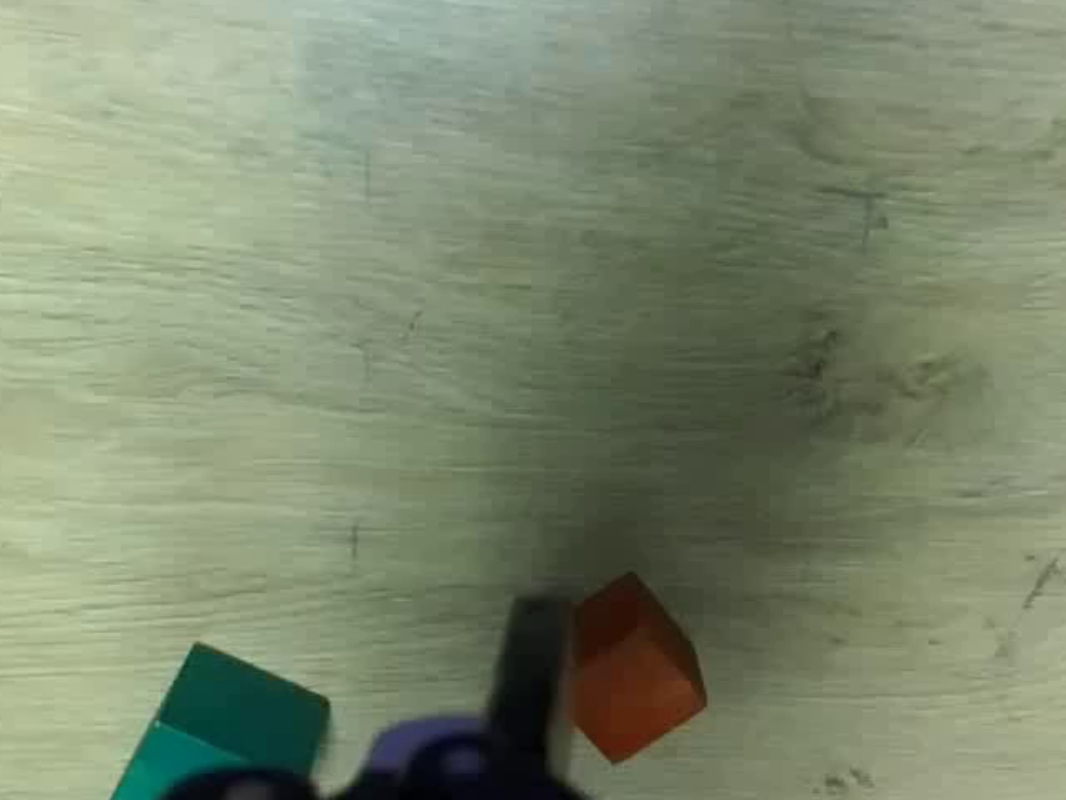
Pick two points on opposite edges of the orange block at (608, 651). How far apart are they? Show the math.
True size: about 5.3 cm
Endpoints: (577, 604), (664, 735)
Apparent size = sqrt((664 - 577)^2 + (735 - 604)^2) = 157 px
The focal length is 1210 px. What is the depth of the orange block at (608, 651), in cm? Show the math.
Distance from the camera = focal length * true size / apparent size = 1210 * 5.3 / 157 = 40.8 cm
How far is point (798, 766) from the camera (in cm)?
45.8
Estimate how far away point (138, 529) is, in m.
0.393
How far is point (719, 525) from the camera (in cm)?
41.4
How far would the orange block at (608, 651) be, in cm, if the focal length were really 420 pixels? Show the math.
Distance from the camera = focal length * true size / apparent size = 420 * 5.3 / 157 = 14.2 cm
